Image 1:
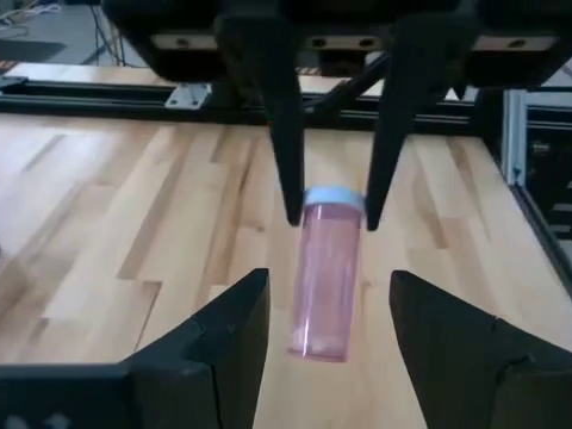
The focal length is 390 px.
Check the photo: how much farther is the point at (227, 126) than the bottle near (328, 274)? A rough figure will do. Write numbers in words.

Sixteen inches

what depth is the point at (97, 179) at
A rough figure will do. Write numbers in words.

Eighteen inches

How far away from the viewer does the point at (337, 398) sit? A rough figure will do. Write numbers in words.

Eleven inches

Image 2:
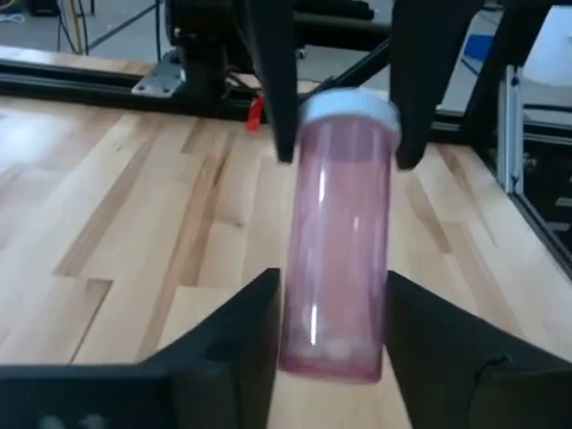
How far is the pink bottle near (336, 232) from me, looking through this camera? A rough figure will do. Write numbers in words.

Three inches

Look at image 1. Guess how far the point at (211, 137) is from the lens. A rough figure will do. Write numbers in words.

Twenty-one inches

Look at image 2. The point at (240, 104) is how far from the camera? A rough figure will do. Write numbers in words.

Nineteen inches

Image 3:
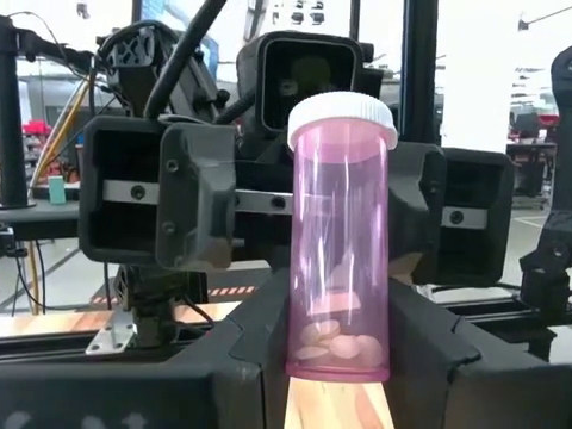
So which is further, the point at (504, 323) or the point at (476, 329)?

The point at (504, 323)

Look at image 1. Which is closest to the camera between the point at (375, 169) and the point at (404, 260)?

The point at (375, 169)

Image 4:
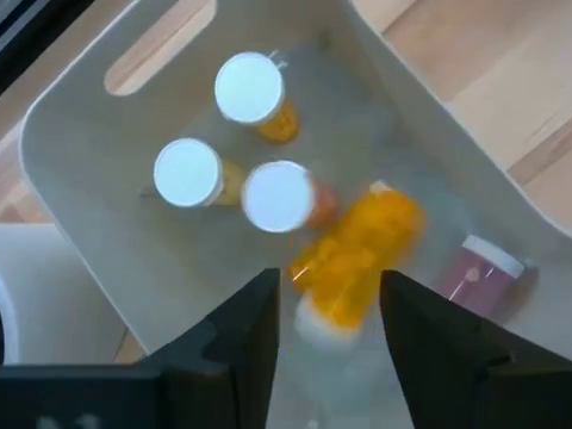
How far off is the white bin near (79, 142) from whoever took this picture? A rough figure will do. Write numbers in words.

Six inches

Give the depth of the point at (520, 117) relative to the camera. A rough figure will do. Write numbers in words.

Eight inches

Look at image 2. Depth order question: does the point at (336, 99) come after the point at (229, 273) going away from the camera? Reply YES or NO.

NO

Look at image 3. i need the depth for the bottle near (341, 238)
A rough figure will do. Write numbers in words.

Three inches

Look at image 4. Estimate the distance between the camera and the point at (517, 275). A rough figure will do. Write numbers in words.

Seven inches

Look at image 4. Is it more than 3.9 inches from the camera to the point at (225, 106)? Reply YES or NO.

YES

